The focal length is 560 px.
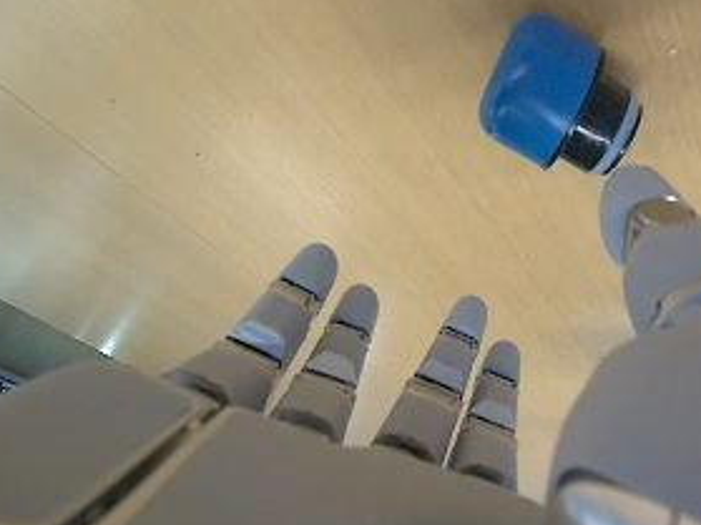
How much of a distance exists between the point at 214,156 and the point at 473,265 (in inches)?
7.13

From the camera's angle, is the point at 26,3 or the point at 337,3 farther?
the point at 26,3

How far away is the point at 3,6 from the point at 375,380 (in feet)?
1.567

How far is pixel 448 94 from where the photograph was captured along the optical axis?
0.828 ft

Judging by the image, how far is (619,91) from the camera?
18.2 cm

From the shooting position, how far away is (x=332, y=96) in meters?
0.294

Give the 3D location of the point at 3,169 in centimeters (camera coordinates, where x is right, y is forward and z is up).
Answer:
(-29.6, 59.9, 7.2)

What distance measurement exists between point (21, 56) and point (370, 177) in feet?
0.744

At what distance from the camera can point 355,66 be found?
269 millimetres

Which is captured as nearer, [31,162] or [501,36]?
[501,36]

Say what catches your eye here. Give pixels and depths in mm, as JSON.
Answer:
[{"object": "cap", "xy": [554, 94], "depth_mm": 181}]

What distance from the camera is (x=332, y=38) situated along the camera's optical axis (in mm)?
262

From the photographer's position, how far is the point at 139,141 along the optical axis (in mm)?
434

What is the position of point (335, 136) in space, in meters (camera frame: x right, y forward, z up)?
(-0.005, 0.320, 0.062)

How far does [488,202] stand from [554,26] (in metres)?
0.128

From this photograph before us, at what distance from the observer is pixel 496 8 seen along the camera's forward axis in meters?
0.207

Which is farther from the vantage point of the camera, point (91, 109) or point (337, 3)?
point (91, 109)

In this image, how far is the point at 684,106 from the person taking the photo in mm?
194
